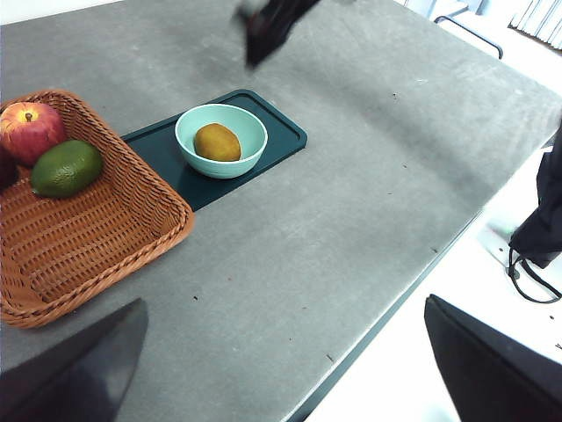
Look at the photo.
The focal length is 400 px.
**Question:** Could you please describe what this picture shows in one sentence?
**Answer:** A grey tabletop holds a brown woven basket of fruit beside a dark tray carrying a pale bowl with a brownish-yellow oval item in it, with dark gripper fingers at the lower edges of the view.

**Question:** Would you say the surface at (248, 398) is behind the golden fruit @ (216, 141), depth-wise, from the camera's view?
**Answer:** no

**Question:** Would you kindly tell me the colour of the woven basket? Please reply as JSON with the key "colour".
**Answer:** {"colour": "brown"}

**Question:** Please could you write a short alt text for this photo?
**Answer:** Fruit in a basket and a bowl on a grey table, seen from a gripper's camera.

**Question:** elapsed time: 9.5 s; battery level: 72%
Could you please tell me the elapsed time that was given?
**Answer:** 9.5 s

